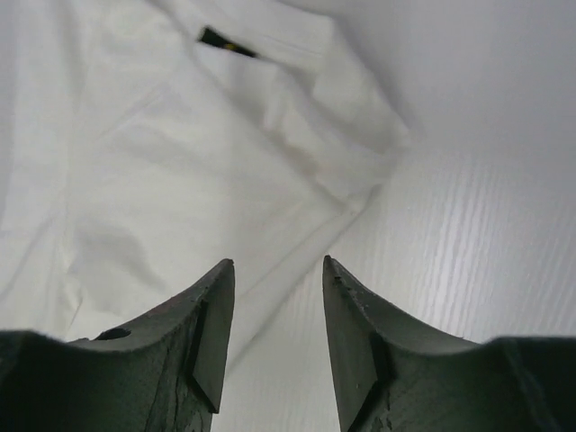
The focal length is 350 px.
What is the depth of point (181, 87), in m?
0.242
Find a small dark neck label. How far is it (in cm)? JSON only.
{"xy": [225, 40], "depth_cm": 22.7}
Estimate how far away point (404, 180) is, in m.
0.215
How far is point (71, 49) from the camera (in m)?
0.259
